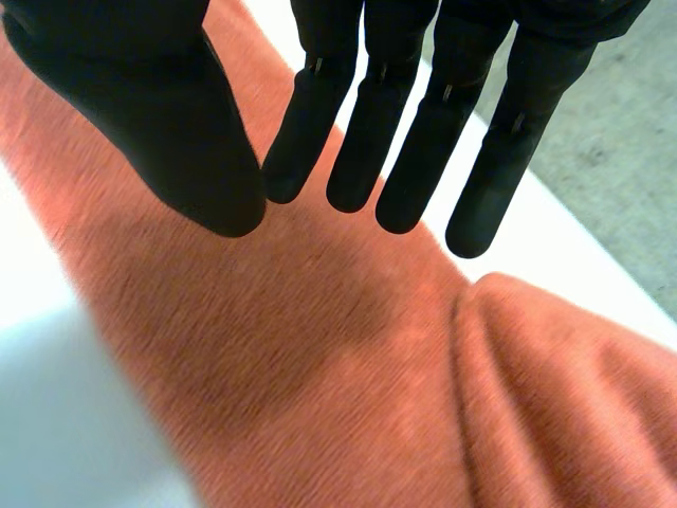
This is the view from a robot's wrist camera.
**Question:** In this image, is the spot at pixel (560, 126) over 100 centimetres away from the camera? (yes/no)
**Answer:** No

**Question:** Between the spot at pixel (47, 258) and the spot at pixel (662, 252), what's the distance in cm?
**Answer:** Taking depth into account, the spot at pixel (47, 258) and the spot at pixel (662, 252) are 66.0 centimetres apart.

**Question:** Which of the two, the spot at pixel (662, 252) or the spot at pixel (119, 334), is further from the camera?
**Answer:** In terms of distance to the camera, between the spot at pixel (662, 252) and the spot at pixel (119, 334) the larger belongs to the spot at pixel (662, 252).

